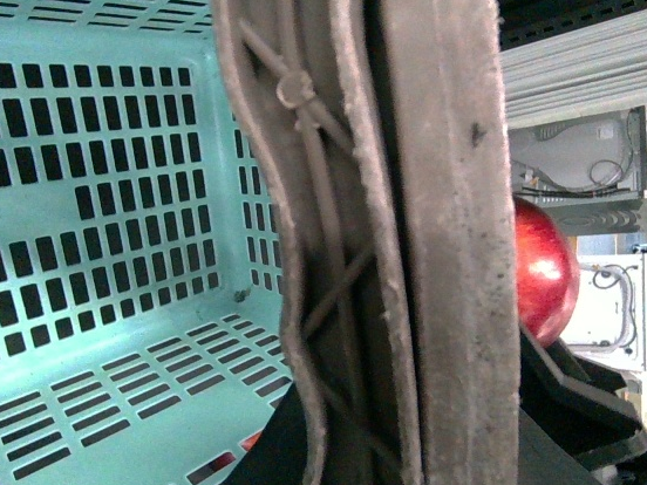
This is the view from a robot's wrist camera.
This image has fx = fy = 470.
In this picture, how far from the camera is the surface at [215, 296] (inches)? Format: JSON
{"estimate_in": 14.6}
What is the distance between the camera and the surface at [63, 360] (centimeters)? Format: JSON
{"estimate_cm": 30.8}
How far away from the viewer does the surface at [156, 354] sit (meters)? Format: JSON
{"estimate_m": 0.323}
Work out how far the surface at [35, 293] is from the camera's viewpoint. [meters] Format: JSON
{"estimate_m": 0.293}
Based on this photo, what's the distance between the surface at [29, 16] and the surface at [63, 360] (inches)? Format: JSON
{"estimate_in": 8.1}
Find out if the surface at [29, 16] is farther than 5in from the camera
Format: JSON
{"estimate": true}
